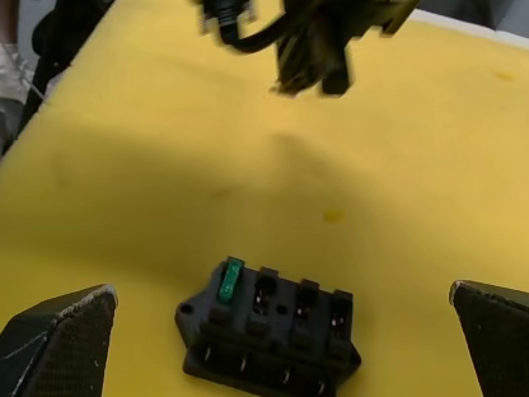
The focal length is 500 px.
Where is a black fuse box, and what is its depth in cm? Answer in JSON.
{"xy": [265, 335], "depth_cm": 19.3}
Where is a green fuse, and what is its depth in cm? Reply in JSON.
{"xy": [234, 265], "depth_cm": 20.2}
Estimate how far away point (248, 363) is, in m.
0.199
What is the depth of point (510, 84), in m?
0.461
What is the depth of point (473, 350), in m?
0.097
